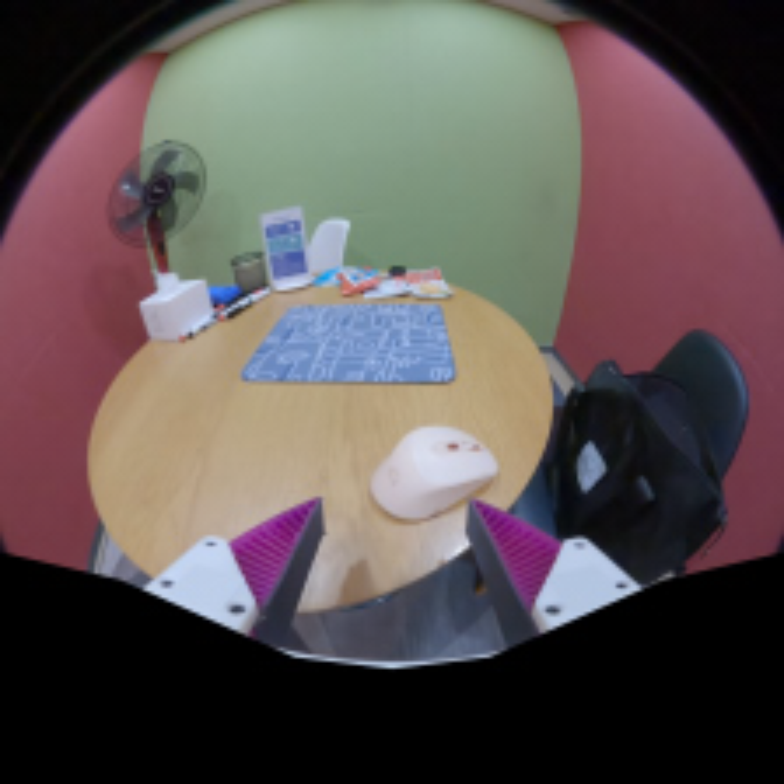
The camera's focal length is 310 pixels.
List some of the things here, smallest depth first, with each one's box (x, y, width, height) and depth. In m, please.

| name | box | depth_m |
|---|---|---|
| white computer mouse | [371, 427, 126, 91] | 0.233 |
| blue mouse pad | [242, 304, 213, 81] | 0.451 |
| white tissue box | [140, 273, 74, 67] | 0.481 |
| white sign stand | [259, 206, 56, 84] | 0.605 |
| red snack packet | [336, 273, 46, 25] | 0.634 |
| dark mesh pen holder | [231, 252, 35, 42] | 0.640 |
| white chair | [308, 217, 42, 59] | 1.069 |

